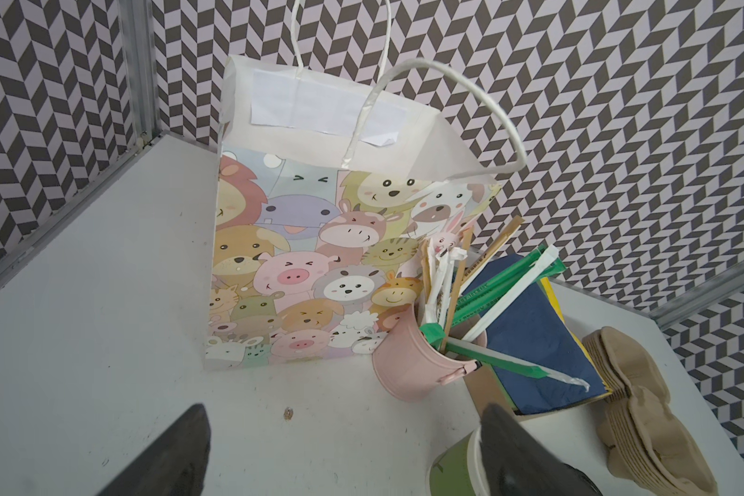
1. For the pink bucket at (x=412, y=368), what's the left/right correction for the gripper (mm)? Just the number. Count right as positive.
88
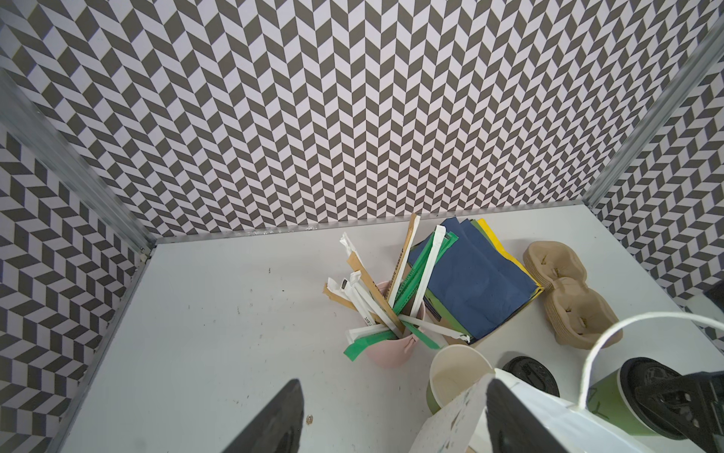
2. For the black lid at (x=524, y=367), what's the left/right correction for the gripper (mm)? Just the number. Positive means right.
232
